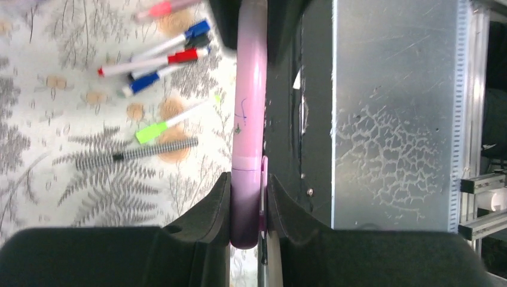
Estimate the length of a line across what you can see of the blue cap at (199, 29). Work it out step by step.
Actual span: about 3.0 cm
Edges: (185, 36), (208, 25)
Apparent span = sqrt((208 - 185)^2 + (36 - 25)^2) = 25 px
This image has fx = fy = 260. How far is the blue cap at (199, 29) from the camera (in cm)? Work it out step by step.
Depth = focal length * actual span / apparent span = 260 * 3.0 / 25 = 31.2 cm
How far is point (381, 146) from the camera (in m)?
0.461
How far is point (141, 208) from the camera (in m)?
0.297
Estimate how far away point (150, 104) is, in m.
0.295
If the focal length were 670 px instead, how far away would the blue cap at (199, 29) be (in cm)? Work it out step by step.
Depth = focal length * actual span / apparent span = 670 * 3.0 / 25 = 80.4 cm
